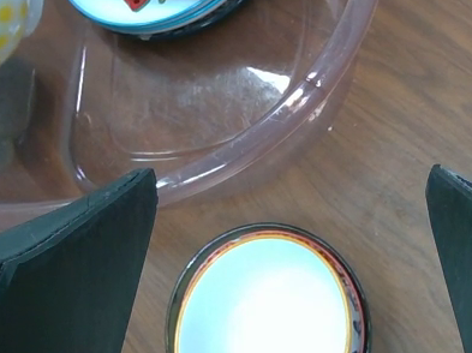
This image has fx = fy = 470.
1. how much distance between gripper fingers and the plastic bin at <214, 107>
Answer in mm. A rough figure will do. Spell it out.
Two hundred seventy-three millimetres
